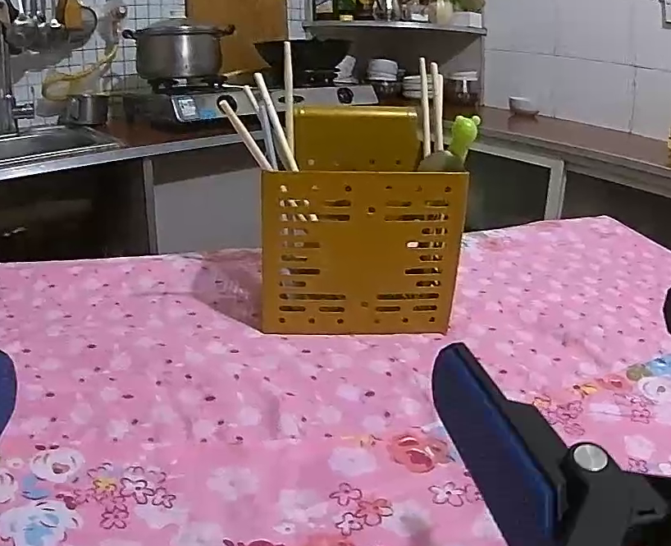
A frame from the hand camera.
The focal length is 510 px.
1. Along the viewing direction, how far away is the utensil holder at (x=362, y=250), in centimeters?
approx. 37.0 cm
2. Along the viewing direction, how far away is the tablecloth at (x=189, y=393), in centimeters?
approx. 31.0 cm
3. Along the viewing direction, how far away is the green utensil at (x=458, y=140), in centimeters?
approx. 35.2 cm
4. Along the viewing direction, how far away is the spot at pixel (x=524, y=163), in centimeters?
approx. 133.7 cm
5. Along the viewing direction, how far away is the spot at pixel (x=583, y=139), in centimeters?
approx. 133.1 cm
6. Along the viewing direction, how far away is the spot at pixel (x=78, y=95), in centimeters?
approx. 128.4 cm
